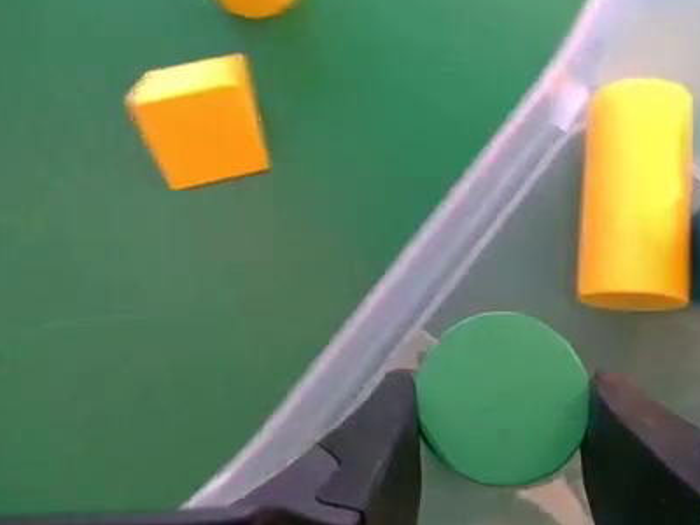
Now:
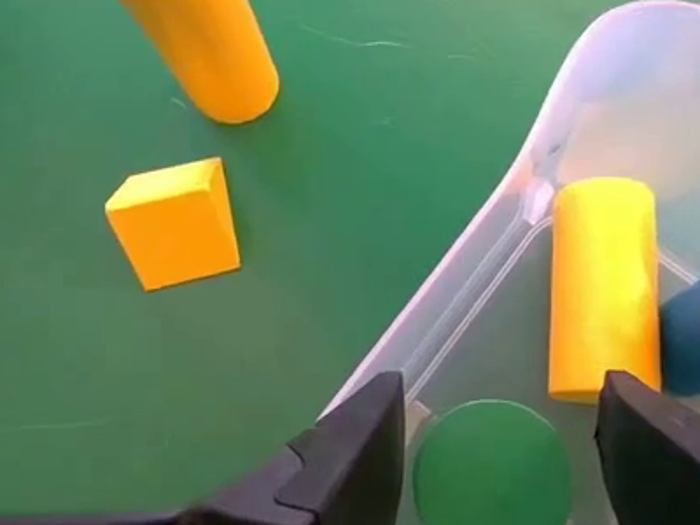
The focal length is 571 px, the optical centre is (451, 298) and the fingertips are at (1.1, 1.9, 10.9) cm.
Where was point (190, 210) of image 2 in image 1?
[216, 107]
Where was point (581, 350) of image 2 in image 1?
[611, 255]
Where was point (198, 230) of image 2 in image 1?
[225, 128]
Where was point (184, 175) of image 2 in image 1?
[210, 71]
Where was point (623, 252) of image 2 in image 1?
[658, 157]
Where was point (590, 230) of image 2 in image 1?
[625, 134]
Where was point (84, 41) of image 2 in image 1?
out of view
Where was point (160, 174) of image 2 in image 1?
[181, 69]
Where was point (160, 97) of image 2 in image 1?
out of view
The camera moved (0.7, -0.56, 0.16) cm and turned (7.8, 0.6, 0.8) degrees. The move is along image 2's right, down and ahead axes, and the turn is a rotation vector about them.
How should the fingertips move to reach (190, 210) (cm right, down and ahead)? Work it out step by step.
In image 1: (216, 107)
Lens distortion: small
Without the rotation = (216, 107) rotated by (-7.8, -0.6, -0.8) degrees = (215, 193)
Parallax in x = 215 − 190 = 25 px
Pixels from centre = 215 − 451 = -236 px
Depth = (focal length × move right − pixels from centre × move ahead) / parallax = (571 × 0.7 − (-236) × 0.16) / 25 = (399.7 − (-37.76)) / 25 = 437.46 / 25 = 17.5 cm
Right of the camera = (x − centre x) × depth / focal length = (190 − 451) × 17.5 / 571 = -8.0 cm
Down from the camera = (y − centre y) × depth / focal length = (210 − 298) × 17.5 / 571 = -2.7 cm
From the fingertips = (right, down, depth) − fingertips = (-8.0, -2.7, 17.5) − (1.1, 1.9, 10.9) = (-9.1, -4.6, 6.6) cm
Would the fingertips close on that exact spot? no
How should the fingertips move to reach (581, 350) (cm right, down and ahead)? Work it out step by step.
In image 1: (611, 255)
Lens distortion: small
Without the rotation = (611, 255) rotated by (-7.8, -0.6, -0.8) degrees = (604, 331)
Parallax in x = 604 − 581 = 23 px
Pixels from centre = 604 − 451 = 153 px
Depth = (focal length × move right − pixels from centre × move ahead) / parallax = (571 × 0.7 − 153 × 0.16) / 23 = (399.7 − 24.48) / 23 = 375.22 / 23 = 16.3 cm
Right of the camera = (x − centre x) × depth / focal length = (581 − 451) × 16.3 / 571 = 3.7 cm
Down from the camera = (y − centre y) × depth / focal length = (350 − 298) × 16.3 / 571 = 1.5 cm
From the fingertips = (right, down, depth) − fingertips = (3.7, 1.5, 16.3) − (1.1, 1.9, 10.9) = (2.6, -0.4, 5.4) cm
Would the fingertips close on that exact spot? no
